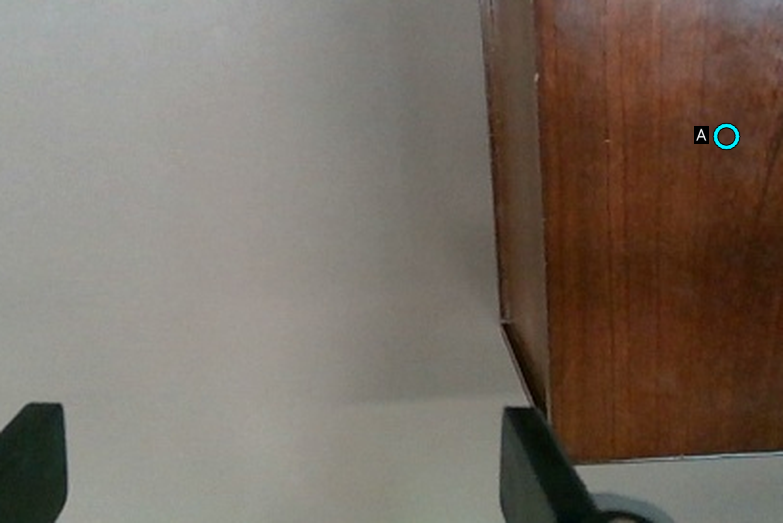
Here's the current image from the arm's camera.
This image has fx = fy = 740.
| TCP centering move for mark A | 22.3cm to the right, then 5.7cm up. |
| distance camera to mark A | 39.6cm. |
